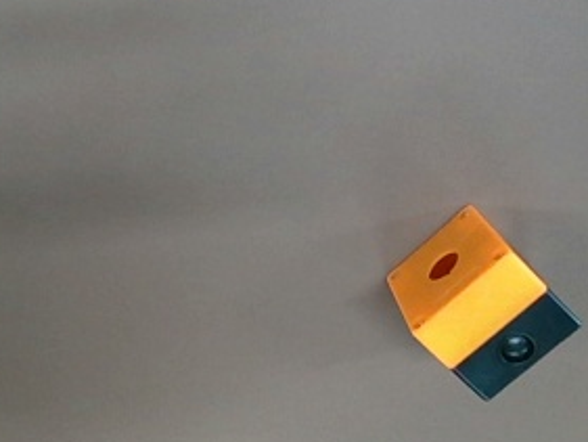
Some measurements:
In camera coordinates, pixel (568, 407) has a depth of 22.9 inches.
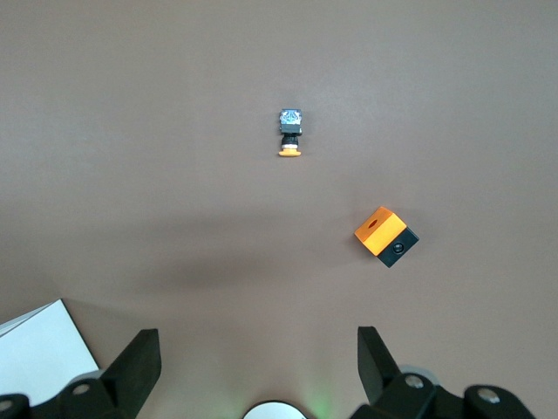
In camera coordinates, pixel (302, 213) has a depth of 24.7 inches.
